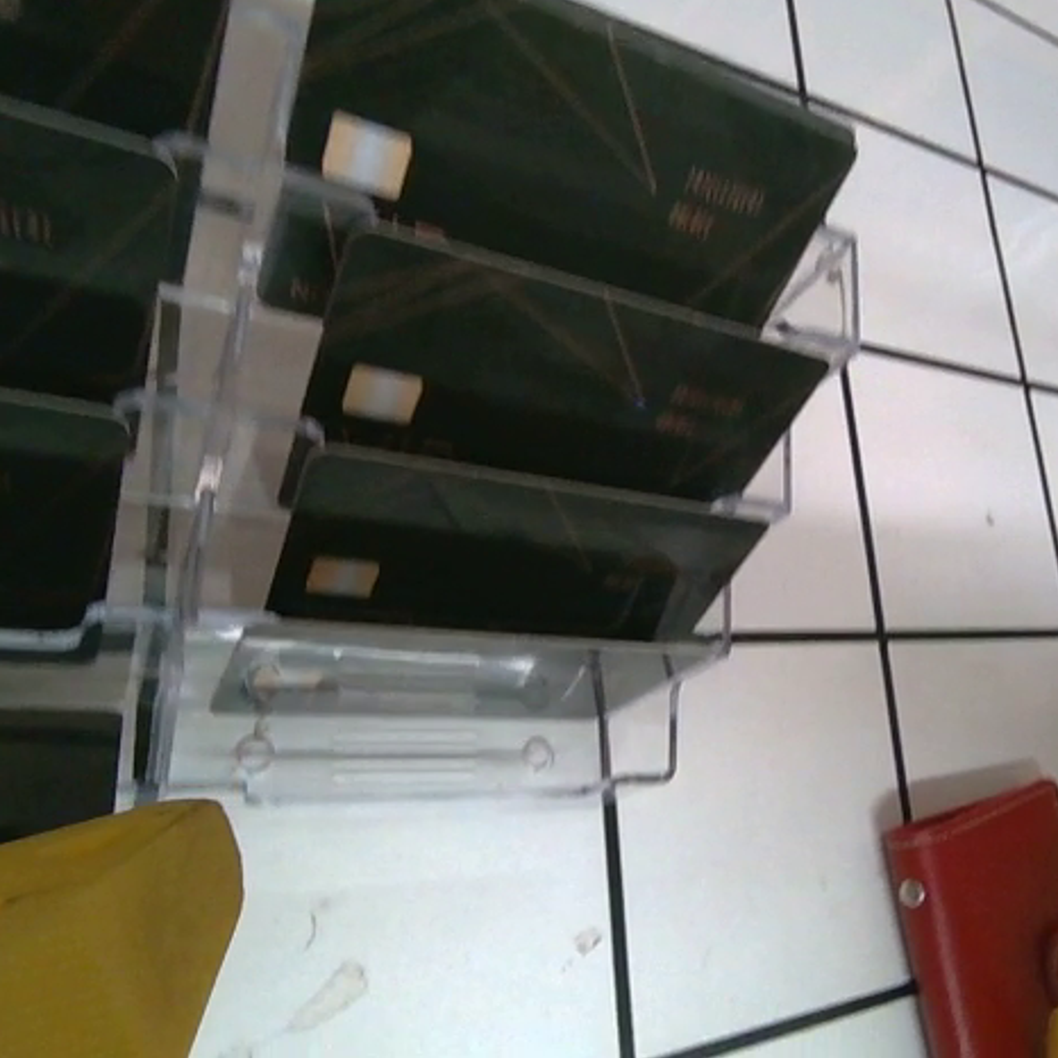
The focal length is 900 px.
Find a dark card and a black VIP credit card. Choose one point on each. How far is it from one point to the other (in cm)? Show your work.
Dark card: at (530, 128), depth ≈ 12.9 cm
Black VIP credit card: at (430, 543), depth ≈ 15.1 cm
Difference across the image ≈ 6.4 cm
Depth difference = 15.1 - 12.9 = 2.2 cm
Total distance = sqrt(difference across the image^2 + depth difference^2) = sqrt(6.4^2 + 2.2^2) = 6.8 cm
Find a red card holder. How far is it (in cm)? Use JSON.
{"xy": [1004, 936], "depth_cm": 25.2}
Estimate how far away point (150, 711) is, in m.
0.17
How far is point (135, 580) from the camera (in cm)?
17.7
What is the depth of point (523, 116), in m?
0.13
